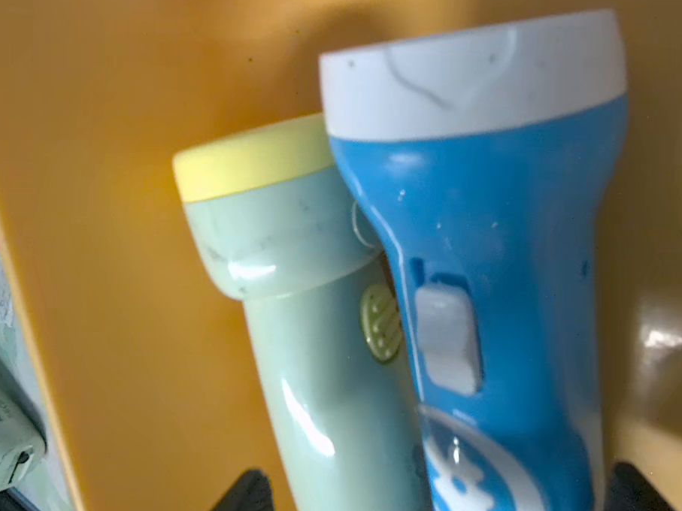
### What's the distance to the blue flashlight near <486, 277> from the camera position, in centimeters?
around 7.5 cm

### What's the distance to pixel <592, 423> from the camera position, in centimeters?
around 8.7 cm

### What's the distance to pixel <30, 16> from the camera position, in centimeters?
around 11.8 cm

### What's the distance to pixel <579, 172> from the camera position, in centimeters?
around 6.9 cm

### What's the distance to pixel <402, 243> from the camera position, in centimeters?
around 8.0 cm

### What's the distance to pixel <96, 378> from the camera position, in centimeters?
around 12.7 cm

